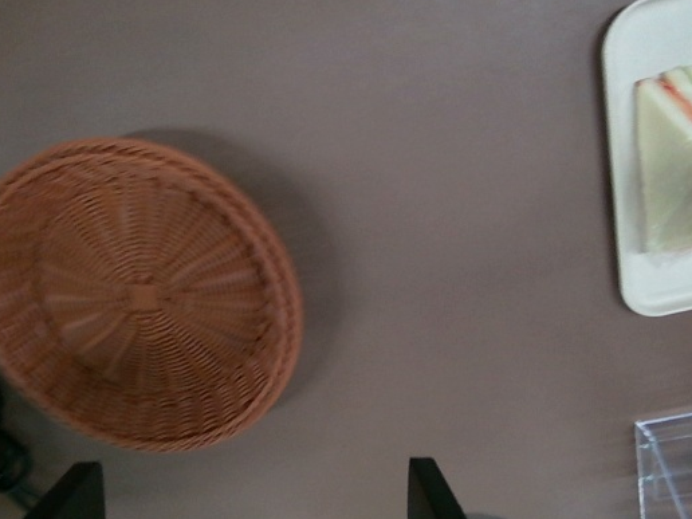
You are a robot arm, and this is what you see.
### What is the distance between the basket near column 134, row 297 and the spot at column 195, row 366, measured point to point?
8.8cm

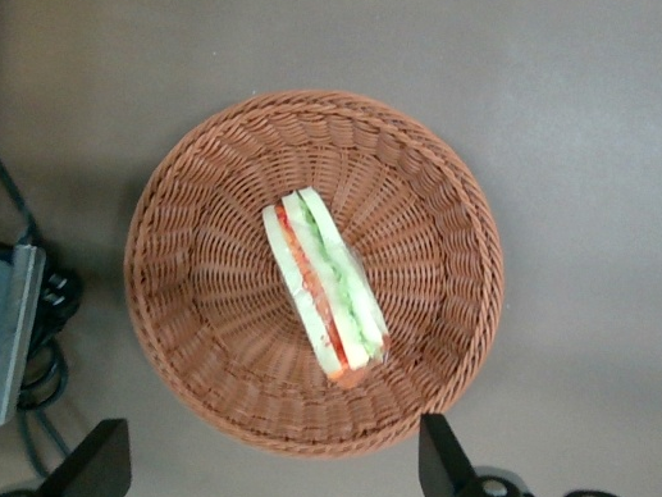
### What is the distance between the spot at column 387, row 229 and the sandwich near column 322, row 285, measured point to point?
9.2cm

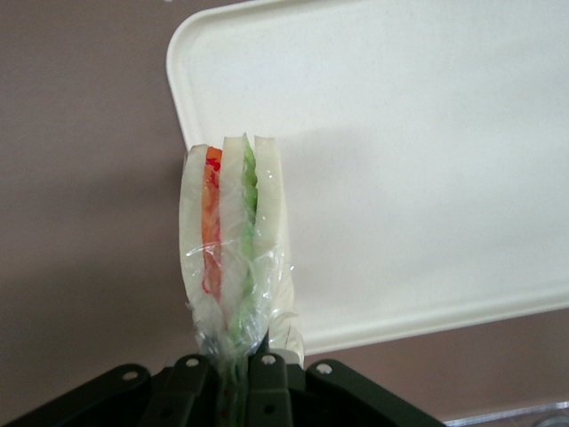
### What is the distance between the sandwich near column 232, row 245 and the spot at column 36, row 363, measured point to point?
28.8cm

